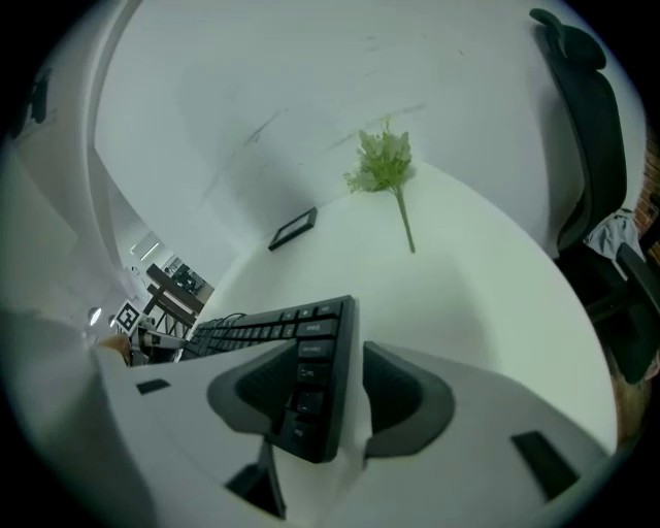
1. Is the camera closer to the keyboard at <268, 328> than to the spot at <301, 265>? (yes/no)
yes
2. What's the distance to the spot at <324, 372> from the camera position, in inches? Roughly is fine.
4
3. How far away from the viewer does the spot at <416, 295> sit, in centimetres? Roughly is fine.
14
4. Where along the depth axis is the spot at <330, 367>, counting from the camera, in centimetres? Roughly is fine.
10
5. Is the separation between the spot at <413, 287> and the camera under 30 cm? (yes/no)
yes
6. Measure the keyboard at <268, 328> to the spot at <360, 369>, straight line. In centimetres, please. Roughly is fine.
11
